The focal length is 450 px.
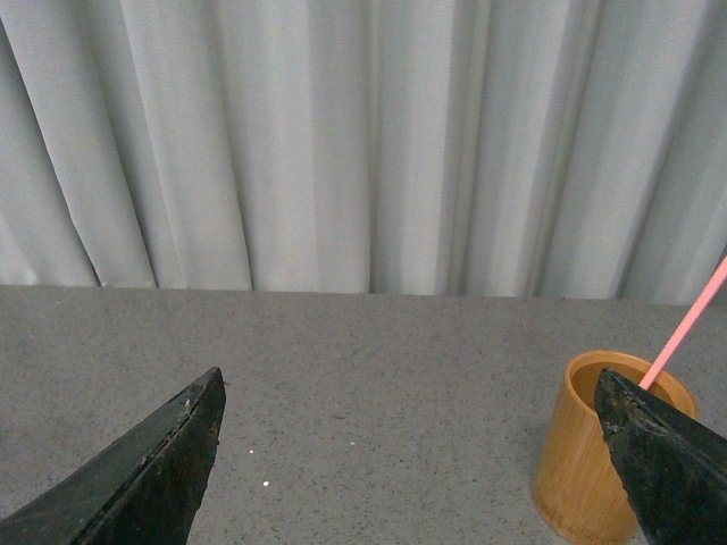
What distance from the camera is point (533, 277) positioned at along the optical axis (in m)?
0.66

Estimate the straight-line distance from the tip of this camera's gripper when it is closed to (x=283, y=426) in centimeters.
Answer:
37.6

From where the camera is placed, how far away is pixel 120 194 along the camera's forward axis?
0.59 m

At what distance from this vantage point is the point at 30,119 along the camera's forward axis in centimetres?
54.0

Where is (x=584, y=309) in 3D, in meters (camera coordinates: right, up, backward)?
(0.304, -0.044, -0.620)

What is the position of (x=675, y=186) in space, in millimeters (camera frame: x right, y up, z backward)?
(416, 122, -598)

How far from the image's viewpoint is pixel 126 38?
0.50 meters

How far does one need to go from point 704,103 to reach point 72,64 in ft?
2.43

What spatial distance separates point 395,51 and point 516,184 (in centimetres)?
22.0

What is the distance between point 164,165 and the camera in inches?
21.66

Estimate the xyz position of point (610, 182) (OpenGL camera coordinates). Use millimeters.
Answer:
(314, 121, -570)

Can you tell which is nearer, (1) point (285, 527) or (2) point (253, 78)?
(1) point (285, 527)

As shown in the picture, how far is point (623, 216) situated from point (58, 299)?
0.78 m

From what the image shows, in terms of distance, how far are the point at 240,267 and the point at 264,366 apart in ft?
0.59

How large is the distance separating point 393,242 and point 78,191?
415 mm

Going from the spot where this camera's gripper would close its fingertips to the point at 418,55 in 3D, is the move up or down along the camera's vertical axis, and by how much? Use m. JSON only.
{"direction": "up", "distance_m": 0.270}

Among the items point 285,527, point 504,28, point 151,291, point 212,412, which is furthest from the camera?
point 151,291

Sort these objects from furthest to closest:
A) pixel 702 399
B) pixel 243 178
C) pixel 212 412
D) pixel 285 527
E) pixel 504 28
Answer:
1. pixel 243 178
2. pixel 504 28
3. pixel 702 399
4. pixel 285 527
5. pixel 212 412

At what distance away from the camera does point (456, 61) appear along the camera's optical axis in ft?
1.62

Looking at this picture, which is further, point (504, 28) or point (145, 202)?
point (145, 202)

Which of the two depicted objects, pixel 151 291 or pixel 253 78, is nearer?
pixel 253 78

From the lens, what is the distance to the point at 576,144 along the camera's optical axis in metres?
0.59

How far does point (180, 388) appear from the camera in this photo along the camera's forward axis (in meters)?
0.49

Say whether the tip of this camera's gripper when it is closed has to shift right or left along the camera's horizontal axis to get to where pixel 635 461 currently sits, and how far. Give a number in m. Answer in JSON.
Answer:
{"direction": "right", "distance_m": 0.045}

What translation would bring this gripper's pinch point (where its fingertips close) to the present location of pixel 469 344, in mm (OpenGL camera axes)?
(122, -59, -452)

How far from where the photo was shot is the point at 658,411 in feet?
0.27

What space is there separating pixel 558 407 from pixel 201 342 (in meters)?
0.41
